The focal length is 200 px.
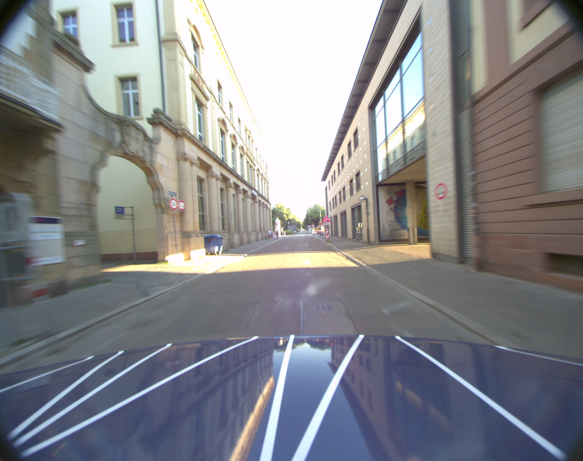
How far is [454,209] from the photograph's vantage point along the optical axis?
654 centimetres

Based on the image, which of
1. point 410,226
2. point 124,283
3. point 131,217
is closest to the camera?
point 124,283

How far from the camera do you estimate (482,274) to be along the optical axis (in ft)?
17.9

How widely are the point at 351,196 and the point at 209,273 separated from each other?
1536cm

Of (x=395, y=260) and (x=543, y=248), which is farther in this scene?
(x=395, y=260)

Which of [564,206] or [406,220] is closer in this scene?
[564,206]

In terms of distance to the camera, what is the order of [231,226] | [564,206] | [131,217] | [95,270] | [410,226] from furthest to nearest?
1. [231,226]
2. [410,226]
3. [131,217]
4. [95,270]
5. [564,206]

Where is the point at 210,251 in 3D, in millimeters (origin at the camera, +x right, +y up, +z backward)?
(-5361, -1236, -13315)

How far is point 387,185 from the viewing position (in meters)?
13.9

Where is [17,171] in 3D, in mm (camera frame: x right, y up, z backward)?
(-6280, 1395, -4676)

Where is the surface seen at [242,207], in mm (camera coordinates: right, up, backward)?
(-5384, 2736, -21998)

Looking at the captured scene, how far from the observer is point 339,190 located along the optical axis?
2639 cm

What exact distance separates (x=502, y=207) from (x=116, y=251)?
16577 millimetres

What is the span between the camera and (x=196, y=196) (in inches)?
486

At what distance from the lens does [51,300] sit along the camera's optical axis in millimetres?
5178

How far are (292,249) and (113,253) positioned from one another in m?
11.5

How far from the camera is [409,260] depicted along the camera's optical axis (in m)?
8.53

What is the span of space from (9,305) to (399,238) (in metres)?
16.6

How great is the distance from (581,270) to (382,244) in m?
10.4

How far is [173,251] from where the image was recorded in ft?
35.2

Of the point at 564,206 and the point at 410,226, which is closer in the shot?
the point at 564,206

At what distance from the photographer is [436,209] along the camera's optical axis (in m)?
7.33

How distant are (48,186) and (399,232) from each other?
1614cm
